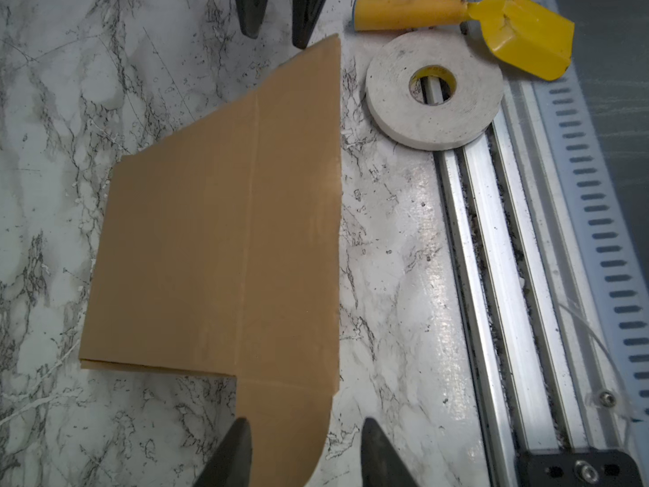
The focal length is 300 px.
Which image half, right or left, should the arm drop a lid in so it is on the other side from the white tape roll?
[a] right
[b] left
b
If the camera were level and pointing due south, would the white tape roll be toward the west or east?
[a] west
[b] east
a
